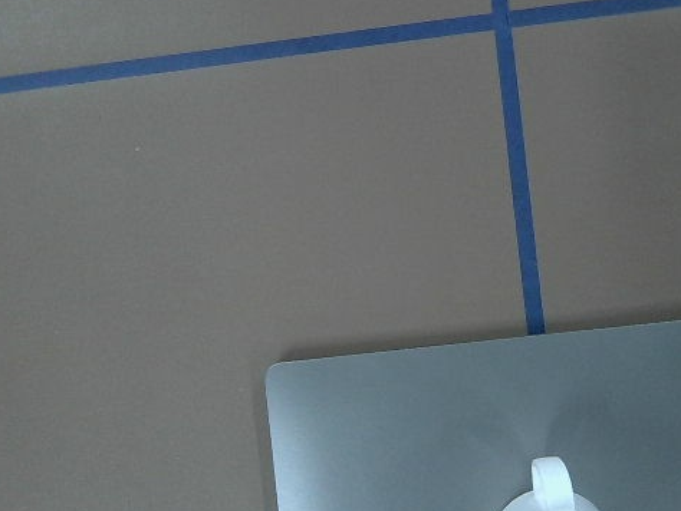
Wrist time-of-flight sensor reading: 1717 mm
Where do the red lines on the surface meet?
The lines are blue; they meet near the top right.
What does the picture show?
A flat grey panel with a rounded corner and a small white fitting lies on a brownish-grey surface marked with blue lines.
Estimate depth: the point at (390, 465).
37.2 centimetres
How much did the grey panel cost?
I can't tell its price from a photo.
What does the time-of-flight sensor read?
1717 mm
